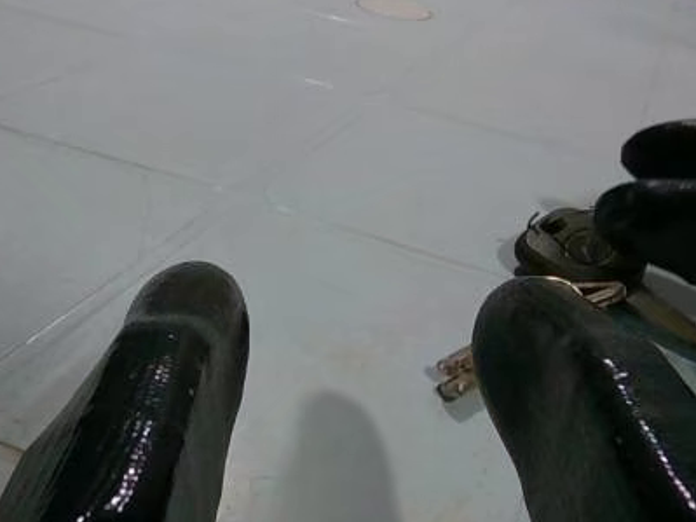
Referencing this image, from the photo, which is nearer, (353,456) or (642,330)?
(353,456)

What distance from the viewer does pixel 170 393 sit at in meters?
0.067

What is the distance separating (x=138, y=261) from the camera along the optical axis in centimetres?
19.0

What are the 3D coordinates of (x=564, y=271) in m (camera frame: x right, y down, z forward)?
(0.061, 0.003, 0.203)

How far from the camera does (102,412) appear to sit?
0.064 meters

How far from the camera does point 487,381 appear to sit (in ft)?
0.342

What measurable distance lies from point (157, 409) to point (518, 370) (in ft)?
0.159

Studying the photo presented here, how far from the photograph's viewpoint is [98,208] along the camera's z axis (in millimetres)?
208

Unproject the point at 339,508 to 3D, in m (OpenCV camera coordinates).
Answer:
(-0.002, 0.048, 0.136)

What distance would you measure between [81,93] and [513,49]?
10.41 inches

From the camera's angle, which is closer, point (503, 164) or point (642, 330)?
point (642, 330)

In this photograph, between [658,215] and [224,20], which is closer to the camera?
[658,215]

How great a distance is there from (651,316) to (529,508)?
12.9 cm

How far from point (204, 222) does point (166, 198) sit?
0.059 ft

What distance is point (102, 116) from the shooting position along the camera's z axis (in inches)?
10.18

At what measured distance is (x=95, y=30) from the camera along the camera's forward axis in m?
0.336

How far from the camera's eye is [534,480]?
3.44 inches
